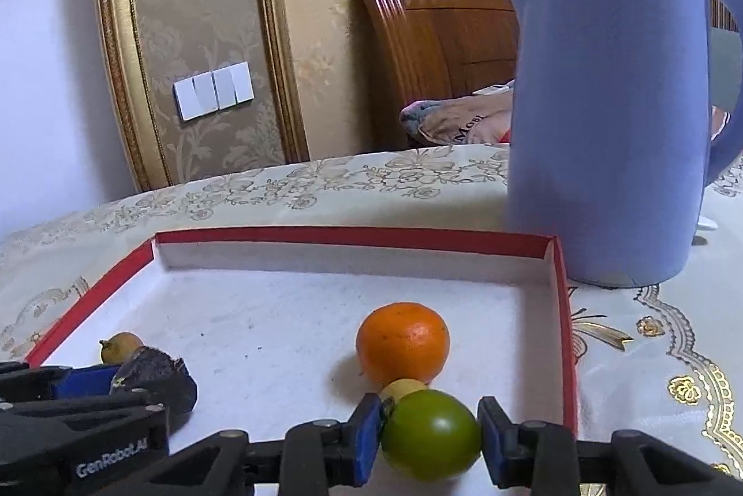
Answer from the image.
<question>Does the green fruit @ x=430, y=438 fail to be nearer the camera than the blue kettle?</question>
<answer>No</answer>
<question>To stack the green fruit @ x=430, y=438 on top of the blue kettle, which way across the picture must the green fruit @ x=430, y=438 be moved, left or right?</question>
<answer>Right</answer>
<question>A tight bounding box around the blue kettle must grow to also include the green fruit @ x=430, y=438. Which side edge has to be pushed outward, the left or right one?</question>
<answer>Left</answer>
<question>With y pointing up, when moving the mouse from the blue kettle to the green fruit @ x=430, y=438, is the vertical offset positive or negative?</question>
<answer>Negative</answer>
